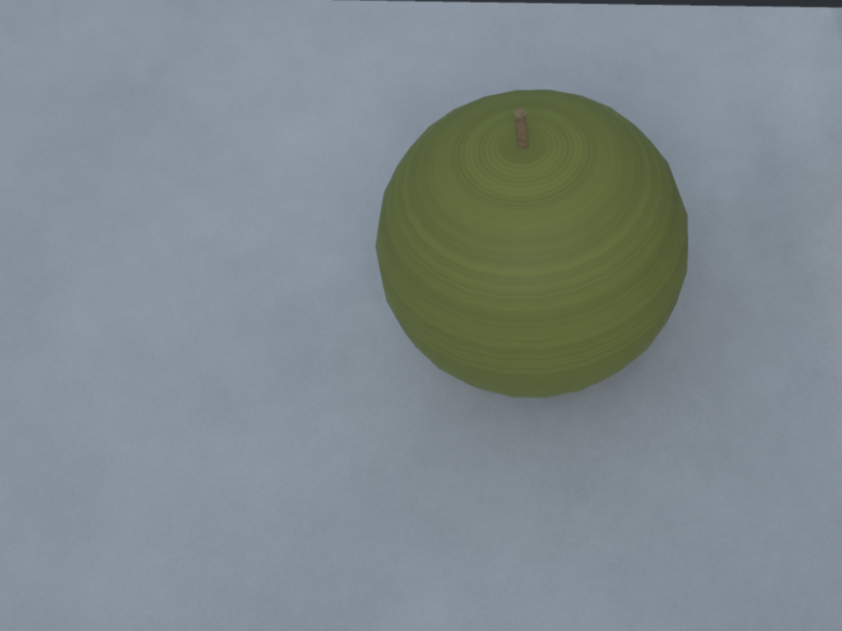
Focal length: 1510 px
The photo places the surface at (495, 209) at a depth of 32 cm.
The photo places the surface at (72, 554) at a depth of 36 cm.
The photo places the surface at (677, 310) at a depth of 38 cm.
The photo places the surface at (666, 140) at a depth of 41 cm.
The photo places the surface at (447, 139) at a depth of 33 cm.
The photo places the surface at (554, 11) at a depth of 45 cm.
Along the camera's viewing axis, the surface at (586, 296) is 32 cm out.
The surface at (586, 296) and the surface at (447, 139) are 5 cm apart.
